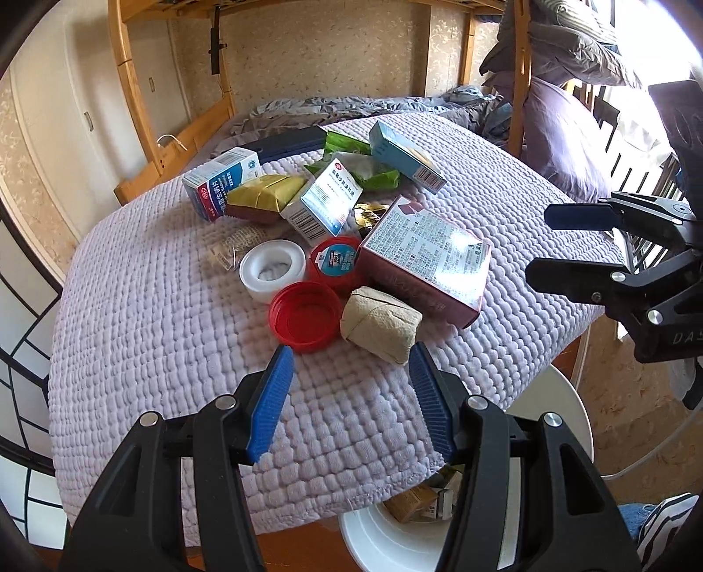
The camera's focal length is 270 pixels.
Question: depth check: point 240,207 vs the crumpled tan wad, which is farther
Reply in plain English.
Answer: Between point 240,207 and the crumpled tan wad, the more distant from the lens is point 240,207.

Question: Compute the depth of the flat pink box in camera coordinates. In cm, please. No need to be exact. Reply in plain English.
Answer: In this image, the depth of the flat pink box is roughly 16 cm.

Question: does point 365,194 sit closer to the lens than the red lid @ 305,314 does
Answer: No.

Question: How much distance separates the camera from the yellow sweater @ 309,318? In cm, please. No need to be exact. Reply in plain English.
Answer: I can't spot any yellow sweater.

Question: Looking at this photo, would you say the white tub @ 272,268 is nearer to the camera than point 529,225?
Answer: Yes.

